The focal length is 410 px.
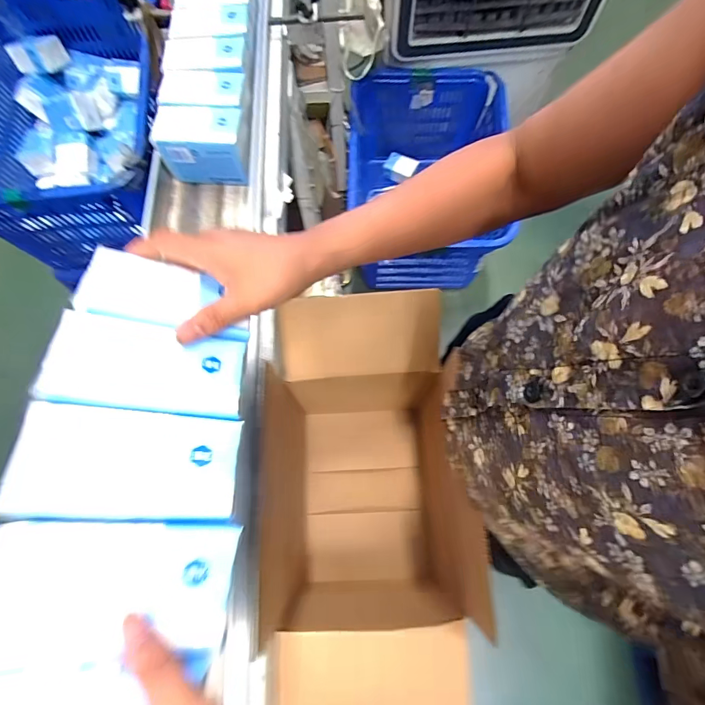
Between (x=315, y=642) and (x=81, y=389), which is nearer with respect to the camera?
(x=81, y=389)

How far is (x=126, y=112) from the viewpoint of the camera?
115.0cm

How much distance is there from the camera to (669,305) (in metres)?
0.188

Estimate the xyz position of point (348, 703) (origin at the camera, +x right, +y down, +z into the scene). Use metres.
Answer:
(-0.005, 0.436, 0.506)

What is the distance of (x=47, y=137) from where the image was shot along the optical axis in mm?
1169

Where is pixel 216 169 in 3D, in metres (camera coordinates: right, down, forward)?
(-0.204, -0.274, 0.612)

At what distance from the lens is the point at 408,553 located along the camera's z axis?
78.5 cm

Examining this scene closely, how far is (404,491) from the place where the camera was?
32.46 inches

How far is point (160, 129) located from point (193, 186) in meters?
0.094

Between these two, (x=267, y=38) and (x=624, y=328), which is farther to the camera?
(x=267, y=38)

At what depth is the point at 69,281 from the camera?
4.084ft

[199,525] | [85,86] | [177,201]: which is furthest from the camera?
[85,86]

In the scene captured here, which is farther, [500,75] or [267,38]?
[500,75]

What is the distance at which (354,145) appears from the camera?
54.08 inches

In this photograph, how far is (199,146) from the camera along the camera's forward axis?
57.0 cm

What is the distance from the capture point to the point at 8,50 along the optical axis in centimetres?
114.2

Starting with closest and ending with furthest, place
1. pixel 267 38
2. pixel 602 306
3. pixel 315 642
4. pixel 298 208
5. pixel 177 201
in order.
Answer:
pixel 602 306
pixel 315 642
pixel 177 201
pixel 267 38
pixel 298 208

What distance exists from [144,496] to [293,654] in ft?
1.292

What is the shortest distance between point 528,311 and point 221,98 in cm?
55.7

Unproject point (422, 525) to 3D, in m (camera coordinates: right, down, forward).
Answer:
(0.137, 0.340, 0.802)

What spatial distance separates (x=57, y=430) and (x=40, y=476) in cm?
2.7

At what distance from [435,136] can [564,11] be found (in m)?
0.534

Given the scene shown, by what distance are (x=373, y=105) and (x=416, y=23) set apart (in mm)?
265
